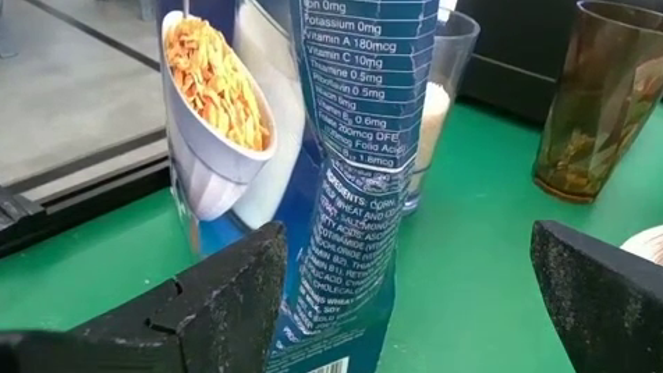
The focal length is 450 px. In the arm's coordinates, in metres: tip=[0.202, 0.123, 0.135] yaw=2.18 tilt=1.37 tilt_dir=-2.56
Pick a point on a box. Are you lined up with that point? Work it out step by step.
Box: pixel (336, 117)
Going straight down, the gripper lands: below the image
Error right in the image ≈ -0.022 m
Error up in the image ≈ 0.035 m
Image right, in the arm's axes = (cos(yaw), sin(yaw)) = (cos(2.18), sin(2.18)) = (-0.572, 0.820)
Image up, in the arm's axes = (-sin(yaw), cos(yaw)) = (-0.820, -0.572)
Move = error right · image right + error up · image up = -0.022 · (-0.572, 0.820) + 0.035 · (-0.820, -0.572) = (-0.016, -0.038) m
Target = tip + move = (0.202, 0.123) + (-0.016, -0.038) = (0.186, 0.085) m
Length of the move = √((-0.016)² + (-0.038)²) = 0.041 m
Lined up (within 0.02 m)? 0.041 ≥ 0.02, so no
